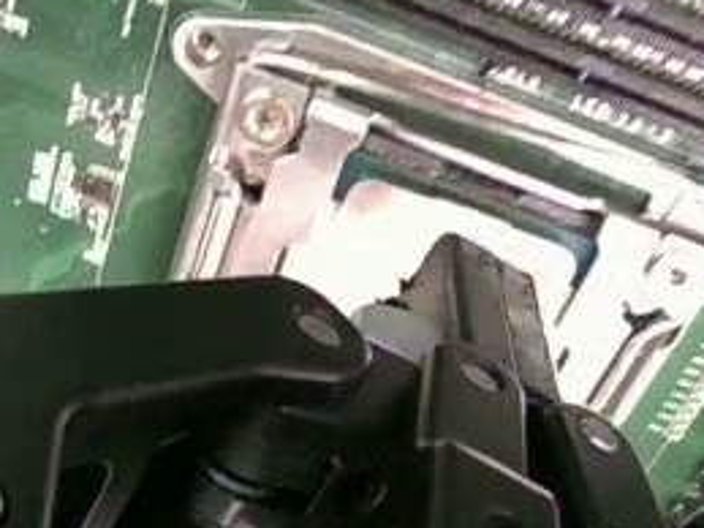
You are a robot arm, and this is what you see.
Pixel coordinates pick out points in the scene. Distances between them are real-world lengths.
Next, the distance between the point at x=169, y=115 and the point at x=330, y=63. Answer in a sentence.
They're about 1.1 inches apart.
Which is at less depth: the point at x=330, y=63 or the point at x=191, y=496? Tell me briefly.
Going with the point at x=191, y=496.
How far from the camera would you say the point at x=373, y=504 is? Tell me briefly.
4.2 inches from the camera.
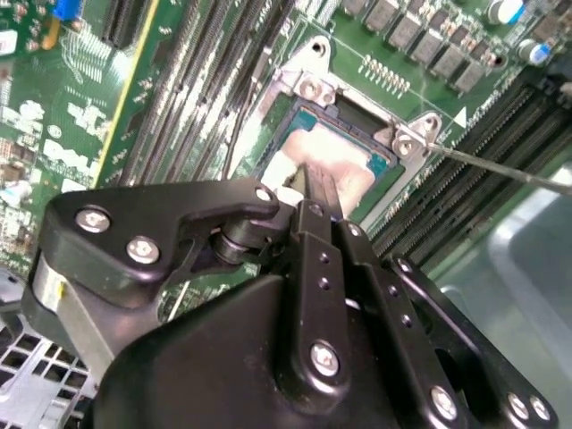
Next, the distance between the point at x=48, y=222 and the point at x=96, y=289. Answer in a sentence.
They're about 0.6 inches apart.
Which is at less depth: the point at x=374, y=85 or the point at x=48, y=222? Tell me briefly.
Going with the point at x=48, y=222.
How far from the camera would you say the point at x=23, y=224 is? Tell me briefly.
7.3 inches from the camera.
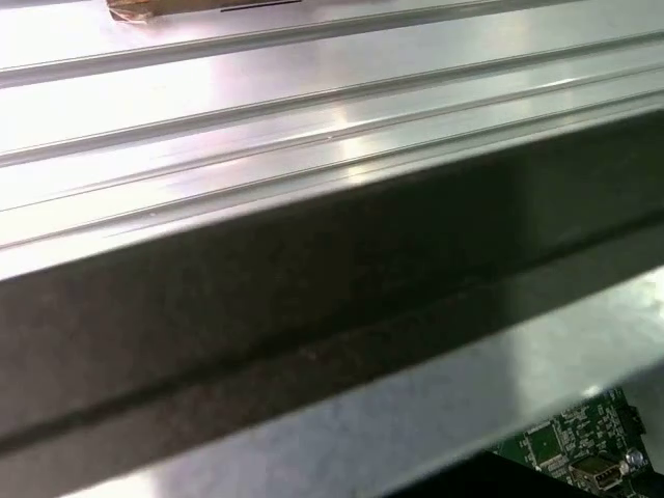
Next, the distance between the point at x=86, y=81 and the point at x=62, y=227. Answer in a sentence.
They're about 2.8 inches apart.
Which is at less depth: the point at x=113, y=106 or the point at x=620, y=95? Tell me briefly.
Going with the point at x=113, y=106.
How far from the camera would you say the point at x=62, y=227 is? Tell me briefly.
7.0 inches from the camera.
